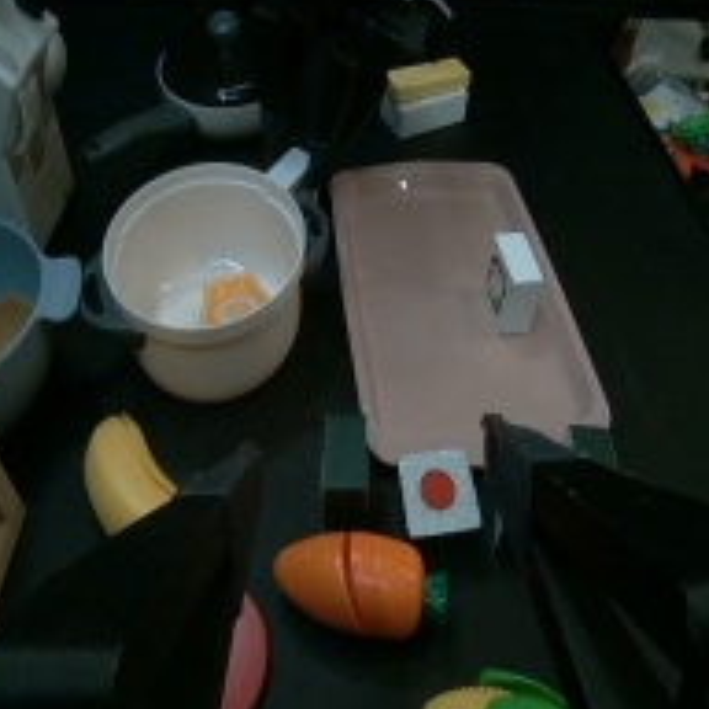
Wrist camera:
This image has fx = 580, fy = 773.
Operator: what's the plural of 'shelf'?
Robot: shelves
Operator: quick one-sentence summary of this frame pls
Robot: A dark gripper is over a black surface holding toy food and cookware, including pots, a pinkish tray and some small blocks.
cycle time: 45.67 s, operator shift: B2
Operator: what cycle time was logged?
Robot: 45.67 s
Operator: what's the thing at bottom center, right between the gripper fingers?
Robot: It's a toy carrot with a green top.
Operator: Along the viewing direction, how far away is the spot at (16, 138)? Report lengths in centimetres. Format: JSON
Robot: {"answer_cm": 40.4}
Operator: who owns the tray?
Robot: Can't tell from the photo.
